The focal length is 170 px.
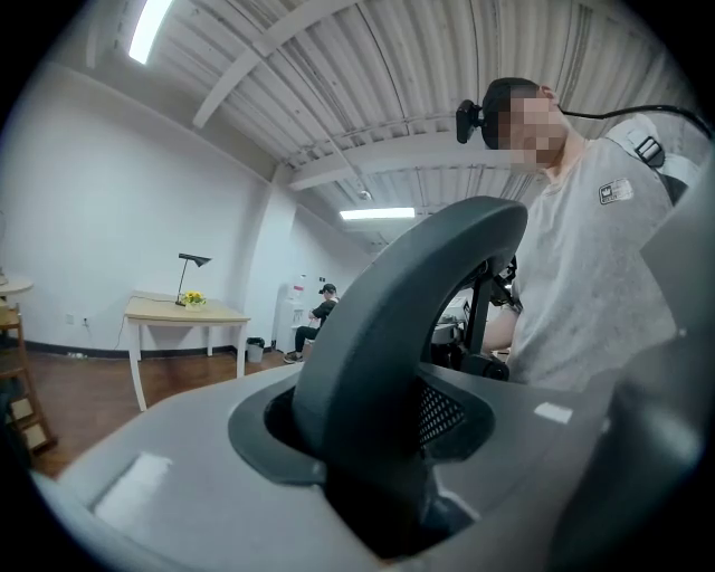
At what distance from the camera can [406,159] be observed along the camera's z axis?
152.2cm

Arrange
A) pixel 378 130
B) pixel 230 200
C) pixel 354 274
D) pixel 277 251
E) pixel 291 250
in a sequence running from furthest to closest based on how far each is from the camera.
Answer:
pixel 354 274, pixel 291 250, pixel 277 251, pixel 230 200, pixel 378 130

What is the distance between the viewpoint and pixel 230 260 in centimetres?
192.2

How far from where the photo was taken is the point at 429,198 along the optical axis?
8.584 ft

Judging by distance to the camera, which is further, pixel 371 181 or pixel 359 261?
pixel 359 261

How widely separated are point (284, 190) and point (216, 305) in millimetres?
1859

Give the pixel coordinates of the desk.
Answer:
(184,314)

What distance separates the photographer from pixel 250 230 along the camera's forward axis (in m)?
2.116

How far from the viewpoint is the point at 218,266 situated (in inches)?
69.96

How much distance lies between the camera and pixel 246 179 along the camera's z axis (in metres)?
1.888

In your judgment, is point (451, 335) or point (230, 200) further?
point (230, 200)

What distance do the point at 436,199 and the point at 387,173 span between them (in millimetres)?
1009

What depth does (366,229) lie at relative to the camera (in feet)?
12.217

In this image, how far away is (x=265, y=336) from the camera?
2.244 meters

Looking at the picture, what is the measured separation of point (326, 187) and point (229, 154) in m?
1.658

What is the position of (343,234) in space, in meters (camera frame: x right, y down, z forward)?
(-0.421, -1.200, 4.237)

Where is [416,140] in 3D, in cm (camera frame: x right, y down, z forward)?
(61.0, -152.6, 146.6)

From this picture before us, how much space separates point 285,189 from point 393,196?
1.817 metres
